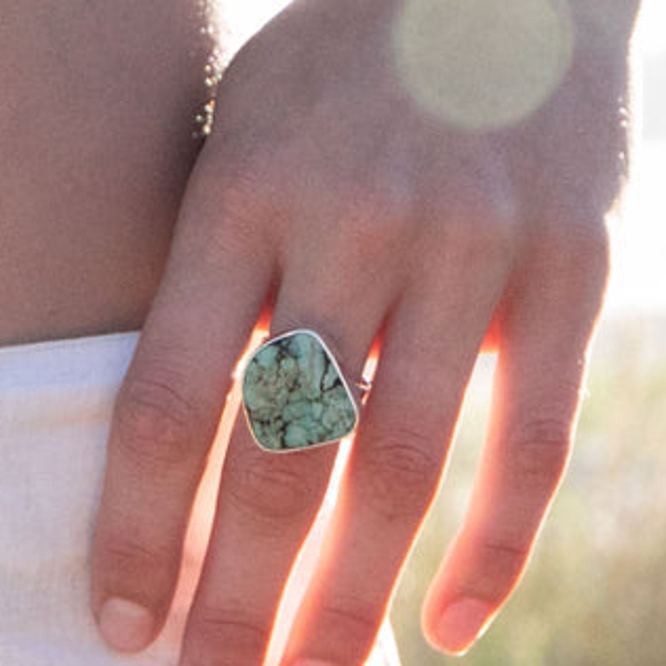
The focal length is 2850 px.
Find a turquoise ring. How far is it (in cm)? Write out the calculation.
Position in the image: (298, 393)
Endpoints: (272, 338), (319, 445)
Size in pixels = √((319 − 272)² + (445 − 338)²) = 117 px
Real size ≈ 2.2 cm
Distance = focal length × real size ÷ size in pixels = 2850 × 2.2 ÷ 117 = 53.6 cm
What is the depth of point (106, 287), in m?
0.567
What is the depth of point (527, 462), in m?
0.560
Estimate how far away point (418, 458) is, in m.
0.544
